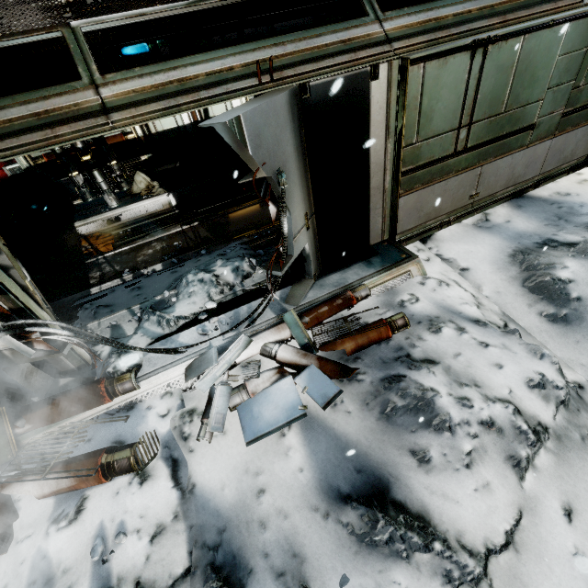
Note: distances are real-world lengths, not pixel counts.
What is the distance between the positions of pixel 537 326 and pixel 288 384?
3765 mm

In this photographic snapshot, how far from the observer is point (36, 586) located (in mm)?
2617

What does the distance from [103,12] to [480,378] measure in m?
6.56

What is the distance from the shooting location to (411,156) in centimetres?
453

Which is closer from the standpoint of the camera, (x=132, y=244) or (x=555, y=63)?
(x=555, y=63)

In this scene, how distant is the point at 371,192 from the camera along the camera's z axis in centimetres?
479

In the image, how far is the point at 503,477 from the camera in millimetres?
2770

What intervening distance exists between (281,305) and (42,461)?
3.45 metres

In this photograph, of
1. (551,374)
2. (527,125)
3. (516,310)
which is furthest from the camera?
(527,125)

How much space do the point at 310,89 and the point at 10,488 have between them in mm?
5694

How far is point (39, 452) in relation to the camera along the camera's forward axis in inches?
137

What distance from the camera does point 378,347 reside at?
3.96 metres

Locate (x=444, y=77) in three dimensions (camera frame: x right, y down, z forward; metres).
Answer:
(2.06, -2.96, 4.02)

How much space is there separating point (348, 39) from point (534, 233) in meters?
4.50

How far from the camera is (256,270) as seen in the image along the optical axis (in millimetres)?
5434

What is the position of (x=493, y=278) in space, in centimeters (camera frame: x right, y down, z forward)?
(333, -25, 490)

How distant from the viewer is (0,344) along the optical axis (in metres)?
3.20

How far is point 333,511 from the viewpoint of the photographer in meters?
2.86

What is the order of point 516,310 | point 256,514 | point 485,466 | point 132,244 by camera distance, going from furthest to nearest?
point 132,244, point 516,310, point 256,514, point 485,466

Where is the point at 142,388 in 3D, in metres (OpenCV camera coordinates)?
(-2.06, 1.28, 4.00)

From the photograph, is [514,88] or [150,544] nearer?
[150,544]

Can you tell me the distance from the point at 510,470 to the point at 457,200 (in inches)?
178

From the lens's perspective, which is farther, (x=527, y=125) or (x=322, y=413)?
(x=527, y=125)
